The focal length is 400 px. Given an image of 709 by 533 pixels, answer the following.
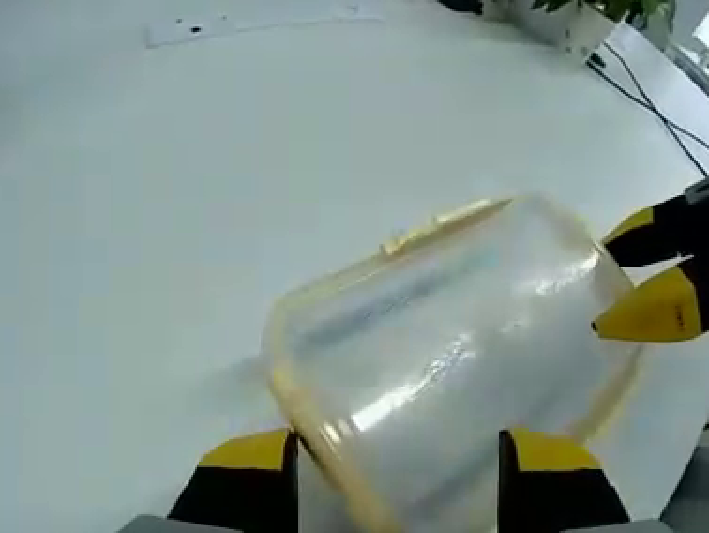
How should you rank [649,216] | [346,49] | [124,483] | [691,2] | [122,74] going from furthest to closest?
[691,2] → [346,49] → [122,74] → [649,216] → [124,483]

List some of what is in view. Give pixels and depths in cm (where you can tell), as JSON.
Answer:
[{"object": "clear plastic container", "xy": [437, 350]}, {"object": "yellow latch", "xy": [447, 228]}, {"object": "white round table", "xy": [89, 199], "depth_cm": 21.5}]

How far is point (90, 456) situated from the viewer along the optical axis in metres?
0.144

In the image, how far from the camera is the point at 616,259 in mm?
186

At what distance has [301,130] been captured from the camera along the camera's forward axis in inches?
11.30

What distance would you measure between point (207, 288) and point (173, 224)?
0.160 feet

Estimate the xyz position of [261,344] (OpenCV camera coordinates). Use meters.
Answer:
(-0.048, 0.040, 0.198)

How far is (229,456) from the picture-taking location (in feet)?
0.310

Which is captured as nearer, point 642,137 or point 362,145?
point 362,145

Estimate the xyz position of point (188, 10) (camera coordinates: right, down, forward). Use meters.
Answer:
(-0.205, -0.292, 0.364)

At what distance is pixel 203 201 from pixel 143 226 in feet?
0.136

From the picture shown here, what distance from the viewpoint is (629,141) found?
44.2 centimetres

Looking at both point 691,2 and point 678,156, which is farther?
point 691,2

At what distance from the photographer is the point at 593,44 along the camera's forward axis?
518mm

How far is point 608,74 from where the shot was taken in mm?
589

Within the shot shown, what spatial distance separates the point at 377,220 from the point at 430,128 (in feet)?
0.404

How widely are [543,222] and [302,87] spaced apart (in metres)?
0.238

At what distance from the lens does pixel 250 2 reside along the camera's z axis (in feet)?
1.304
